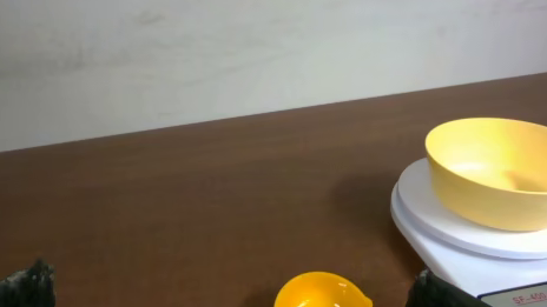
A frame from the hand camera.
- Pushing it away from the image centre, which direction does the white scale at (538, 273) go: left or right?
- right
- If you had to point to where the yellow bowl at (516, 172) isn't, would you point right or left of centre?
- left
